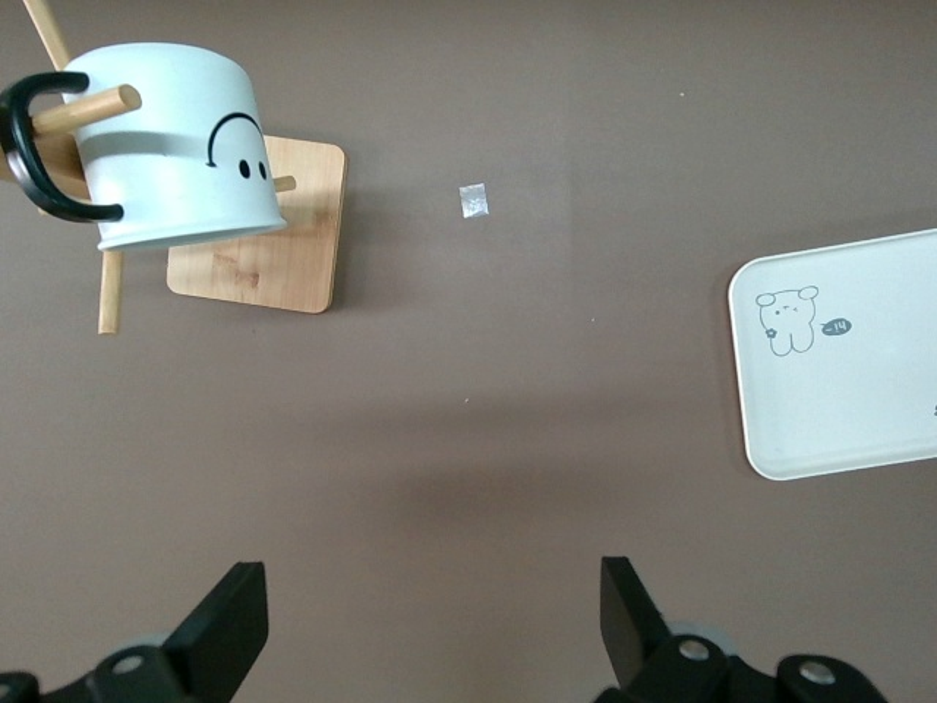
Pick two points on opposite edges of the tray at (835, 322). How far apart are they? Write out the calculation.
Actual span ~ 21.7 cm
Edges: (830, 247), (855, 467)
Span in the image = sqrt((855 - 830)**2 + (467 - 247)**2) = 221 px
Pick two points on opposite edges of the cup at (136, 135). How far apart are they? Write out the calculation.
Actual span ~ 9.1 cm
Edges: (123, 44), (152, 247)
Span in the image = sqrt((152 - 123)**2 + (247 - 44)**2) = 205 px
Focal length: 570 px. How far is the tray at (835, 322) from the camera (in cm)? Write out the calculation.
Distance from the camera = focal length * actual span / span in the image = 570 * 21.7 / 221 = 56.0 cm
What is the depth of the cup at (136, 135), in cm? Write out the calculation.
Distance from the camera = focal length * actual span / span in the image = 570 * 9.1 / 205 = 25.3 cm
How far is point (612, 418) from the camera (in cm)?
55.9
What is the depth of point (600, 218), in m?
0.538
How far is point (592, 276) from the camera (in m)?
0.544
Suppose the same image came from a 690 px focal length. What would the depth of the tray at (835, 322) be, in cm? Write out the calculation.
Distance from the camera = focal length * actual span / span in the image = 690 * 21.7 / 221 = 67.8 cm
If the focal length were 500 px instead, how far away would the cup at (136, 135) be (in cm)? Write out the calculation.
Distance from the camera = focal length * actual span / span in the image = 500 * 9.1 / 205 = 22.2 cm
